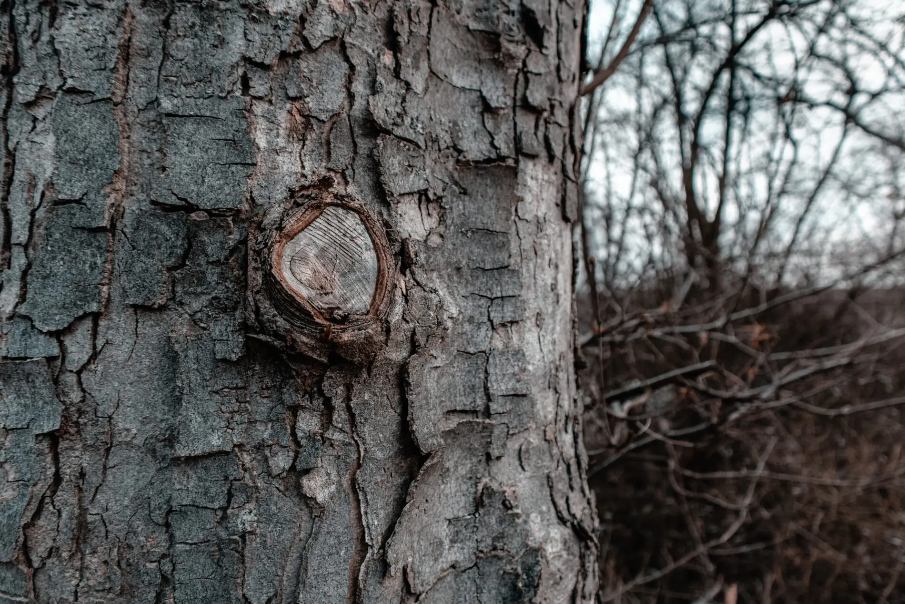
The wood knot rings width (centimetres)? No need to be exact.
Answer: 9
Where along the depth axis is the wood knot rings, counting from the camera (centimetres)? No need to be exact.
Answer: 41
